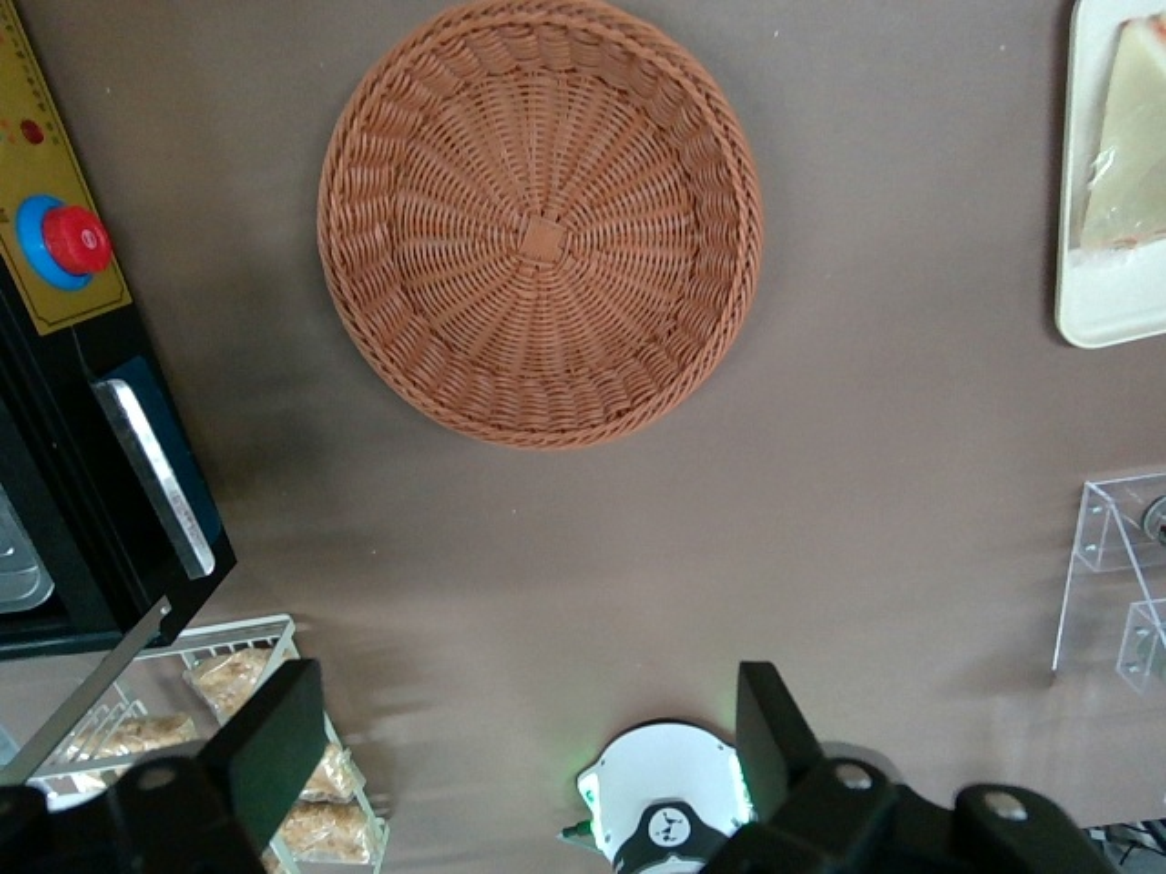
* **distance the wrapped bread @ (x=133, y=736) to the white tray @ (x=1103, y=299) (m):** 0.86
